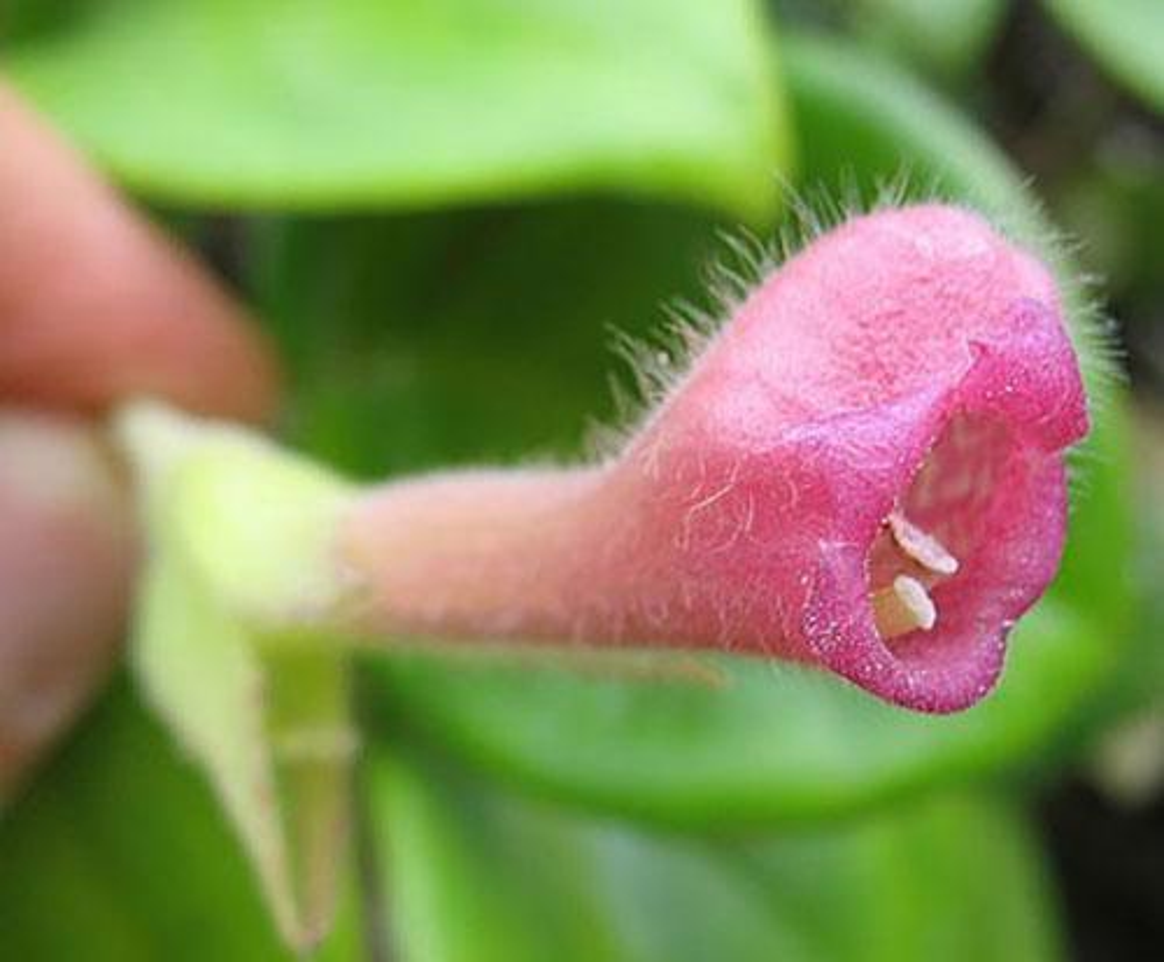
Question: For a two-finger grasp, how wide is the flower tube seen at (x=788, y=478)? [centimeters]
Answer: 1.5 cm

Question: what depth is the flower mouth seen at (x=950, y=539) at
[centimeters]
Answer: 14.1 cm

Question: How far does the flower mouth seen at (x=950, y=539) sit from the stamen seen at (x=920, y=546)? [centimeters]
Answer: 0.4 cm

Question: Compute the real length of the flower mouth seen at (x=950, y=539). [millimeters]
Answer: 14 mm

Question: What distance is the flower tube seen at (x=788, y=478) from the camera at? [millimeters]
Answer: 137 mm

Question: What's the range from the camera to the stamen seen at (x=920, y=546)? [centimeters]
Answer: 13.7 cm

